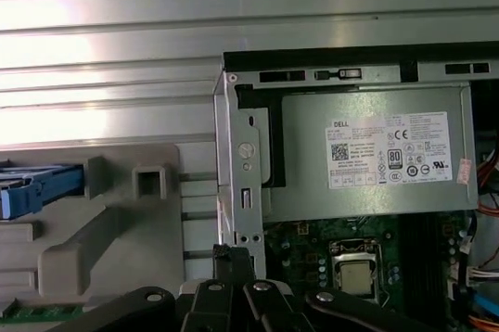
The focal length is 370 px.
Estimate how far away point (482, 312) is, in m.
0.334
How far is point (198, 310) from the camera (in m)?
0.094
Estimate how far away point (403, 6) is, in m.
0.390
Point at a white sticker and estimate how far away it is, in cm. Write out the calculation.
Location: (396, 149)
Endpoints: (327, 154), (449, 146)
Size in the image = sqrt((449 - 327)^2 + (154 - 146)^2) = 122 px
Physical size: about 7.6 cm
Distance from the camera = focal length * physical size / size in the image = 370 * 7.6 / 122 = 23.0 cm
